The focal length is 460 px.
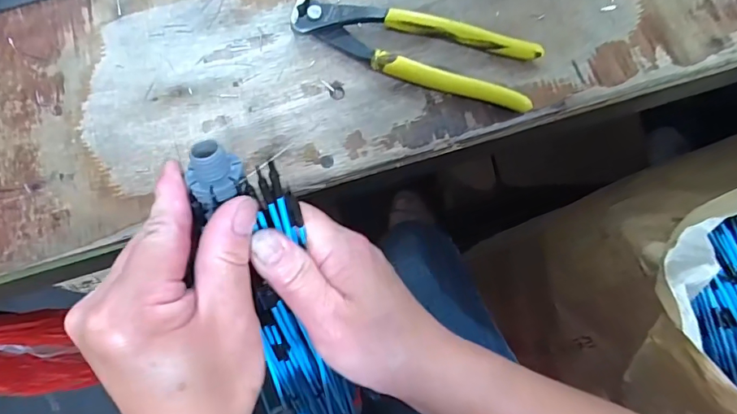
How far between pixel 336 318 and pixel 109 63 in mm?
247

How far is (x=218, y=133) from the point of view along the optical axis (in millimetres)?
298

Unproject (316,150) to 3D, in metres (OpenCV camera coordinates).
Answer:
(-0.034, -0.036, 0.296)

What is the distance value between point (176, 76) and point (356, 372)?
9.08 inches

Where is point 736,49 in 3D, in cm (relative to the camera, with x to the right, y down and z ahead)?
(25.0, -10.6, 33.8)

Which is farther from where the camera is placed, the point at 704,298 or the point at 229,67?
the point at 704,298

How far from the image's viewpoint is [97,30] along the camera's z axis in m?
0.32

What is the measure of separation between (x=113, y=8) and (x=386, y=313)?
0.29m

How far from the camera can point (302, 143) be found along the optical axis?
0.30 metres

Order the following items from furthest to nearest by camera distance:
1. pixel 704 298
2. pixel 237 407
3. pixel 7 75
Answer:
pixel 704 298, pixel 7 75, pixel 237 407

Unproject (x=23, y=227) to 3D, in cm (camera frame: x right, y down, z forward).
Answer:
(-21.5, 1.3, 26.9)

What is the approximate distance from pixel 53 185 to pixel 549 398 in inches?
12.43

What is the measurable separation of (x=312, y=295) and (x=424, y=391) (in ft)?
0.22

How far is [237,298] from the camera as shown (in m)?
0.18

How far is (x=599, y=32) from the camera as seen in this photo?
334 millimetres

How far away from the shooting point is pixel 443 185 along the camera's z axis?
3.384 ft

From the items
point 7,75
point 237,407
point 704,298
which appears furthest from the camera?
point 704,298

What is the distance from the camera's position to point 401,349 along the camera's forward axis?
204mm

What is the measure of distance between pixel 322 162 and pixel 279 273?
0.11 meters

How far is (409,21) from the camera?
316 millimetres

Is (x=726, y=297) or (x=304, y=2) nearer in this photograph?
(x=304, y=2)

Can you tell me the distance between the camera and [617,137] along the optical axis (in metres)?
0.79
